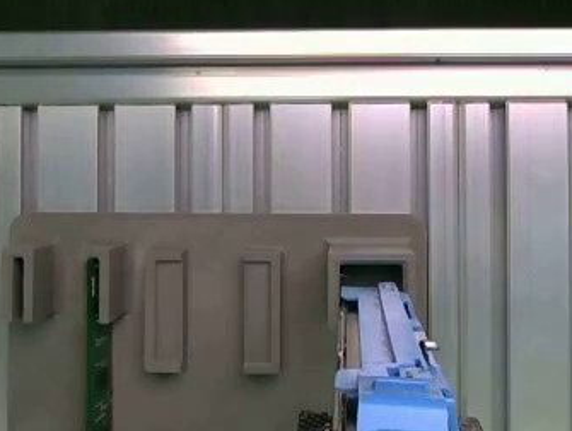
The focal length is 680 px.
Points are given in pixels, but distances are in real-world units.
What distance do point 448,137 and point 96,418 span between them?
216 mm

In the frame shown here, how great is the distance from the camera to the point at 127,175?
0.349m

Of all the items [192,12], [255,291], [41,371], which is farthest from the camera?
[192,12]

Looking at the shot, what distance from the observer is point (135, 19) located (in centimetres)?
113.9

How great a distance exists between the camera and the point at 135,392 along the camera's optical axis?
34.8 centimetres

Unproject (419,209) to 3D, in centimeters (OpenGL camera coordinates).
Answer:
(6.7, 0.3, -33.8)

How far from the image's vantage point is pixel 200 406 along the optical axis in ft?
1.129

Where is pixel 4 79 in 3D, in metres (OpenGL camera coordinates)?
(-0.143, 0.070, -0.351)

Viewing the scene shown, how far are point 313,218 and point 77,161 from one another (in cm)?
12.3

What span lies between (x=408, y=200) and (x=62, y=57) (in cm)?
18.9

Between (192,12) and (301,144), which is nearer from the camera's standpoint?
(301,144)

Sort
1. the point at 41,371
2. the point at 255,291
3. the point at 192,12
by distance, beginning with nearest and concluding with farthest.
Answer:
the point at 255,291
the point at 41,371
the point at 192,12

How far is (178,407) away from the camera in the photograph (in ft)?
1.134

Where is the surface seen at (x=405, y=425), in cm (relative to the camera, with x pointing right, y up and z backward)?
(2.2, -3.8, -12.5)

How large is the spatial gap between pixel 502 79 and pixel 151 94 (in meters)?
0.178

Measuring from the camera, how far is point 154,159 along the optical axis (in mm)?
347

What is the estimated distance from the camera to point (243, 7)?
1120mm

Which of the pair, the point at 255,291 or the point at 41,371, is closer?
the point at 255,291

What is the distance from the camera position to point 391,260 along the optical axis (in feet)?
0.987

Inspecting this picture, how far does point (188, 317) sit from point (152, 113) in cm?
10.3

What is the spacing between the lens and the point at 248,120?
1.120ft

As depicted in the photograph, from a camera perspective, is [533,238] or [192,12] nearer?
[533,238]

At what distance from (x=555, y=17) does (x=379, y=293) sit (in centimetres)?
100.3
